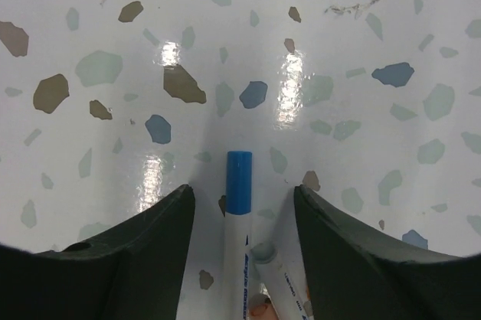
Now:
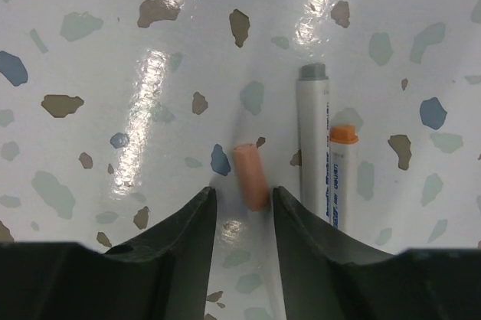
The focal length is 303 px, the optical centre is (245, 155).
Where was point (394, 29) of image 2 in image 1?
[359, 183]
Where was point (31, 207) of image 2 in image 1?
out of view
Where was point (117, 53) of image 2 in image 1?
hidden
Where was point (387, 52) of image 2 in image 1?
[359, 202]
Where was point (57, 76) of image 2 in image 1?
hidden
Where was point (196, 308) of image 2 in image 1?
on the gripper
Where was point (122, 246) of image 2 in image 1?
on the gripper
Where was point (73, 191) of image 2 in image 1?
out of view
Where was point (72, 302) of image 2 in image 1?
on the gripper
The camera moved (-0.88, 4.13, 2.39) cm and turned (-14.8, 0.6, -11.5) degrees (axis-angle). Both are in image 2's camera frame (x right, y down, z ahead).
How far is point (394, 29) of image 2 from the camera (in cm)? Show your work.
Match in image 1: (359, 183)
Lens distortion: small
With the camera's turn undone = (359, 183) rotated by (14.8, -0.6, 11.5) degrees = (355, 127)
Parallax in y = 127 - 29 = 98 px
Pixels from centre = 127 - 155 = -28 px
Depth = (focal length · move down - pixels from centre · move ahead) / parallax = (303 · 4.13 - (-28) · 2.39) / 98 = (1251.39 - (-66.92)) / 98 = 1318.31 / 98 = 13.5 cm
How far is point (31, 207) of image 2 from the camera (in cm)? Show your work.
Match in image 1: out of view, so can't triangulate
Estimated depth ≈ 15.5 cm
